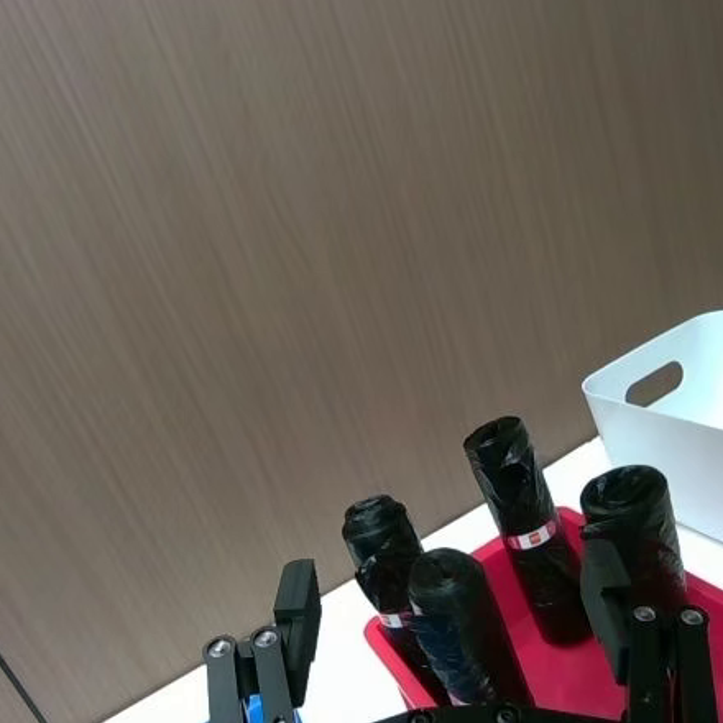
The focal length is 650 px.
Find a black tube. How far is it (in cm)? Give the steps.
Position in the image: (459, 623)
Endpoints: (424, 649), (501, 620)
Apparent size = √((501 − 424)² + (649 − 620)²) = 82 px
Physical size ≈ 3.9 cm
Distance from the camera = focal length × physical size ÷ apparent size = 650 × 3.9 ÷ 82 = 30.9 cm
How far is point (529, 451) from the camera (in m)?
0.421
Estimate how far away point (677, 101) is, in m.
0.679
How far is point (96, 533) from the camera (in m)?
0.496
